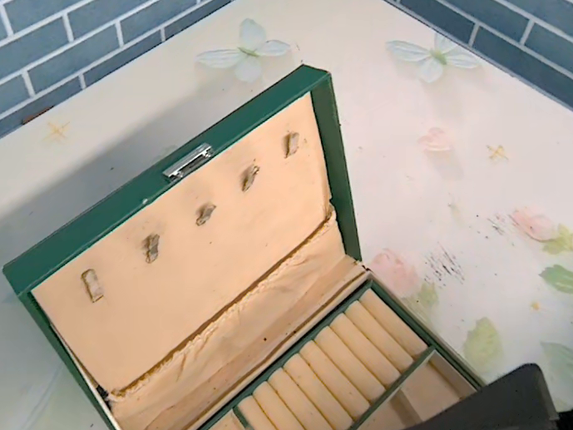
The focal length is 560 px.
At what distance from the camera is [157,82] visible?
2.161 feet

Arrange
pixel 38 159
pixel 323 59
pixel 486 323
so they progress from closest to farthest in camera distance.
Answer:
pixel 486 323 → pixel 38 159 → pixel 323 59

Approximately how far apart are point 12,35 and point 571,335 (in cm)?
60.5

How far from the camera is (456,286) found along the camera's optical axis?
0.539m

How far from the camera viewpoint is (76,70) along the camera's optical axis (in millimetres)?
644

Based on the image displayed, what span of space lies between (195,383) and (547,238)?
0.379 meters

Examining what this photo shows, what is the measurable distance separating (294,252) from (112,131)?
29.1 cm

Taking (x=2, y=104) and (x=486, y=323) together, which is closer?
(x=486, y=323)

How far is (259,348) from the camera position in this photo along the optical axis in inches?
16.91

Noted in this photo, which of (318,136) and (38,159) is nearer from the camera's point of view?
(318,136)

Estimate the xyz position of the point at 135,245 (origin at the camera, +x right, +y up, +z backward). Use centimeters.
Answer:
(-9.3, -1.7, -33.4)

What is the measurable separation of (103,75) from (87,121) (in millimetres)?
95

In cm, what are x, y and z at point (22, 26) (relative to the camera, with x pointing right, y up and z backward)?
(-28.0, 18.5, -55.6)

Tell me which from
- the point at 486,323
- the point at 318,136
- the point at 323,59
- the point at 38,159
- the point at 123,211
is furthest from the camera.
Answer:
the point at 323,59

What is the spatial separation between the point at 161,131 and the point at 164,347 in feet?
0.979

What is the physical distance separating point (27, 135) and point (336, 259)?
375 mm

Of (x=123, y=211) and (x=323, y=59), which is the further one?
(x=323, y=59)

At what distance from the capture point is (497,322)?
0.523 m

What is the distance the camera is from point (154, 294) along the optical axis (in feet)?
1.179

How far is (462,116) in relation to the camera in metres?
0.657

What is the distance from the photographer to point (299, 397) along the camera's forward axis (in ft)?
1.374

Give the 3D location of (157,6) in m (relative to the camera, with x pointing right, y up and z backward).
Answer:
(-0.166, 0.246, -0.679)

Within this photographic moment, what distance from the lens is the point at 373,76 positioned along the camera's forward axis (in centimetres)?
68.4
